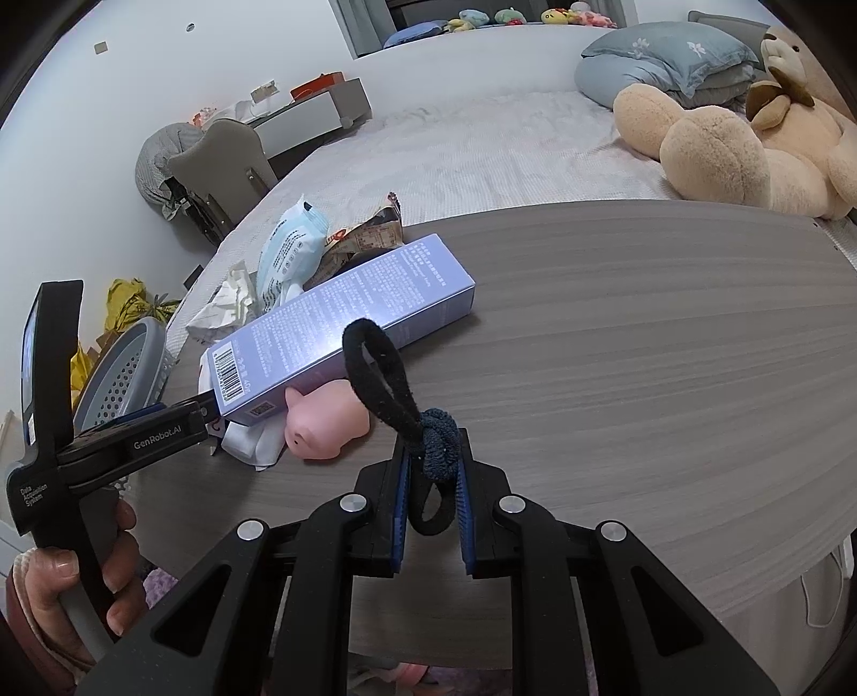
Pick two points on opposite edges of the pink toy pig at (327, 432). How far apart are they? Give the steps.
True size: about 3.6 cm
Endpoints: (320, 386), (331, 458)
Size in pixels = sqrt((331 - 320)^2 + (458 - 386)^2) = 73 px
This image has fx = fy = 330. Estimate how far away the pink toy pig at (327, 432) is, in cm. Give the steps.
Depth = focal length * true size / size in pixels = 330 * 3.6 / 73 = 16.3 cm
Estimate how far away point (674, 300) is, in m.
0.16
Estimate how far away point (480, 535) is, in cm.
7.0
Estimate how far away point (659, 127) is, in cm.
40.0
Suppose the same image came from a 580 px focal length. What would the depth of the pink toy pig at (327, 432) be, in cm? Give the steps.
Depth = focal length * true size / size in pixels = 580 * 3.6 / 73 = 28.6 cm
